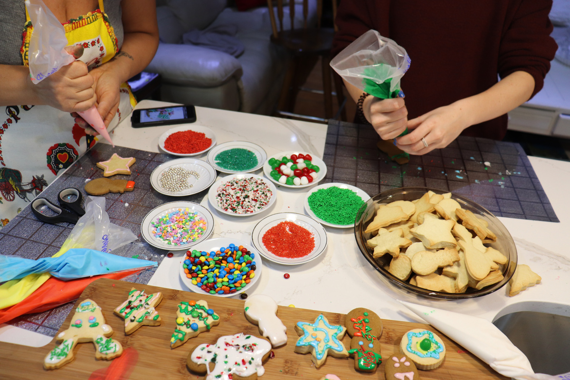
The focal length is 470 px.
In actual size, not how it looks in the picture, is the glass bowl of cookies located at x=435, y=243 or the grid patterned mat located at x=441, y=170 bigger? Answer in a sentence.
Measured along its longest side, the larger of the glass bowl of cookies located at x=435, y=243 and the grid patterned mat located at x=441, y=170 is the grid patterned mat.
Quick check: the white plate located at x=215, y=247 wider than 17 centimetres? Reply YES or NO.
NO
Depth-wise, which is further back, the grid patterned mat located at x=441, y=170 or the white plate located at x=215, y=247? Answer in a sentence.
Seen from the camera, of the grid patterned mat located at x=441, y=170 and the white plate located at x=215, y=247 the further one is the grid patterned mat.
